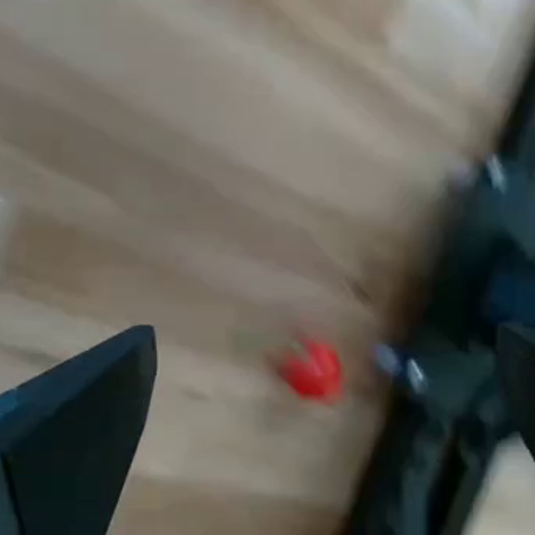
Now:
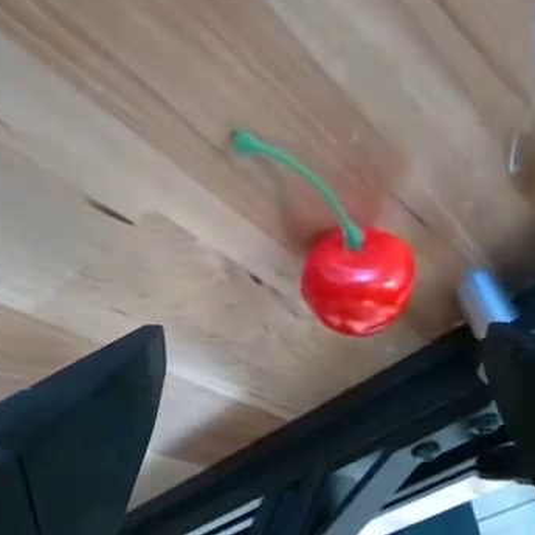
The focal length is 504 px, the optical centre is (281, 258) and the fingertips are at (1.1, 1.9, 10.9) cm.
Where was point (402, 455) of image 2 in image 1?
[409, 480]
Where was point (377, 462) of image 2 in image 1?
[397, 496]
